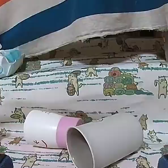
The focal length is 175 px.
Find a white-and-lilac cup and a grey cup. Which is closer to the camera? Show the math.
White-and-lilac cup: at (49, 129), depth ≈ 32.5 cm
Grey cup: at (103, 143), depth ≈ 24.1 cm
Compare the depths: 24.1 < 32.5
Answer: grey cup
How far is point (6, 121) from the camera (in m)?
0.423
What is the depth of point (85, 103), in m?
0.386
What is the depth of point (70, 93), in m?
0.381
